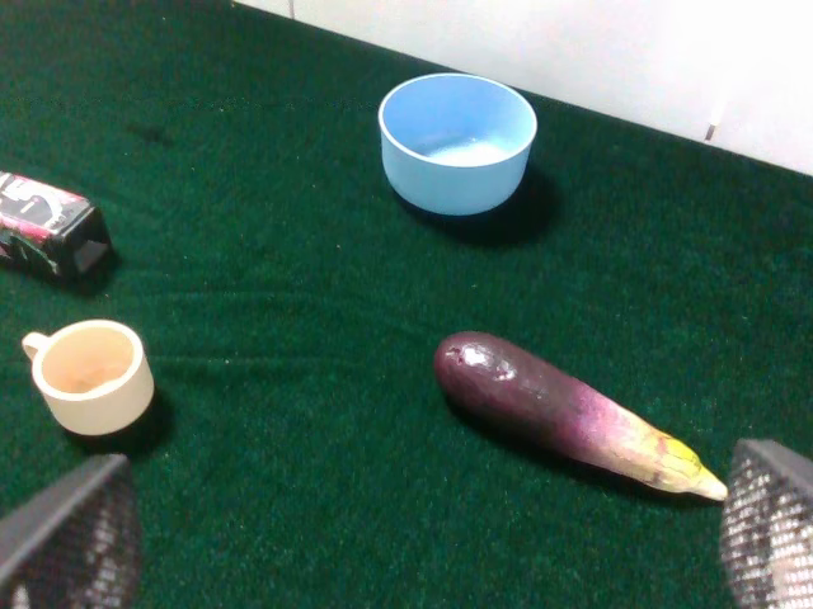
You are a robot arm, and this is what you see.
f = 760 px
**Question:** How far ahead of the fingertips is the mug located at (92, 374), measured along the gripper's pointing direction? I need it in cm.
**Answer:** about 30.4 centimeters

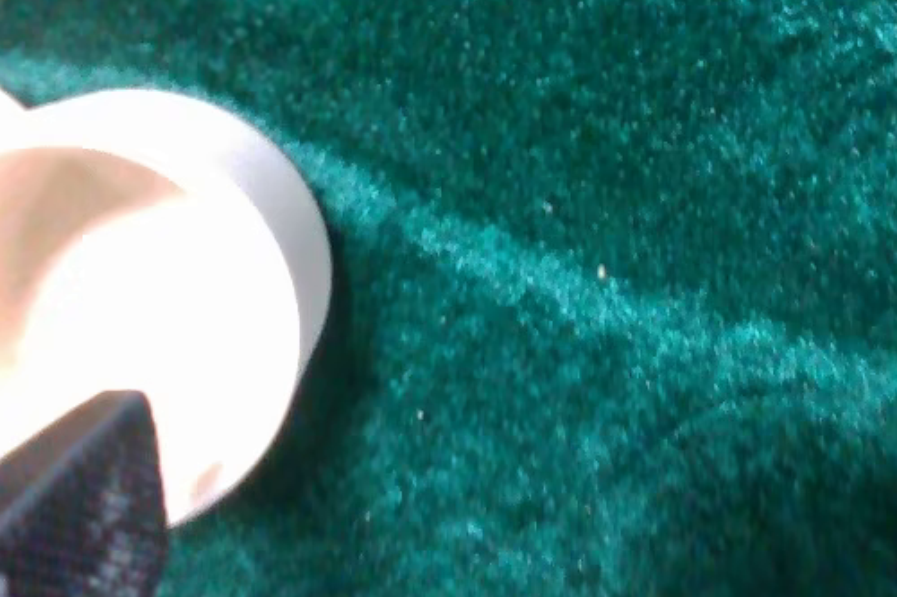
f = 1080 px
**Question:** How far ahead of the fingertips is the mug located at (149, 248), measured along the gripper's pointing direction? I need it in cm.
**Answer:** about 4.9 centimeters

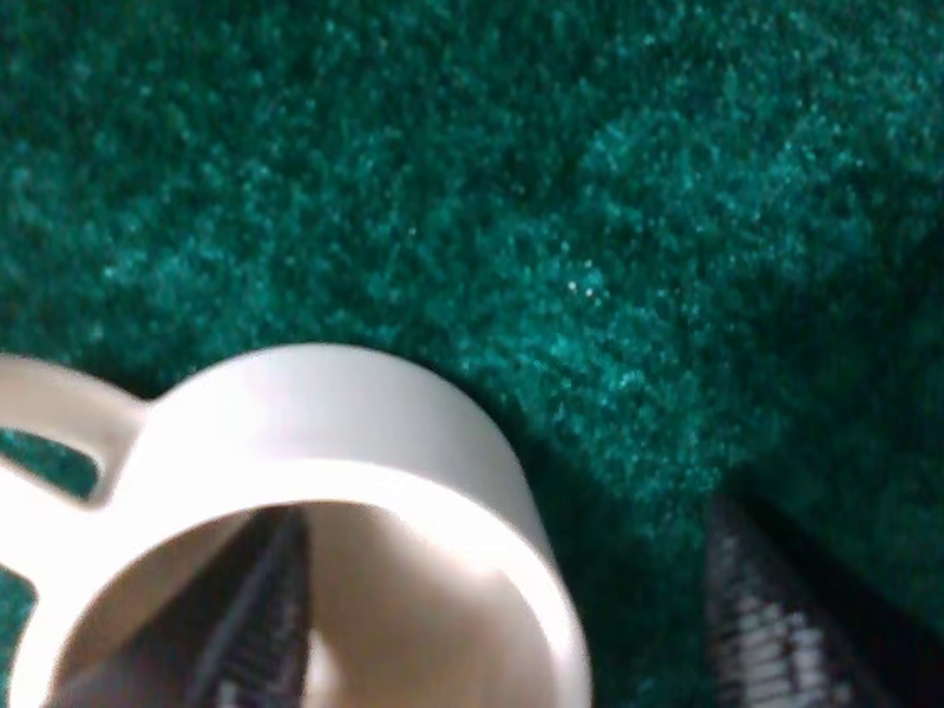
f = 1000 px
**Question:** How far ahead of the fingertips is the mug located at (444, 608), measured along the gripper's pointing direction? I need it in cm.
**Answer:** about 0.8 centimeters

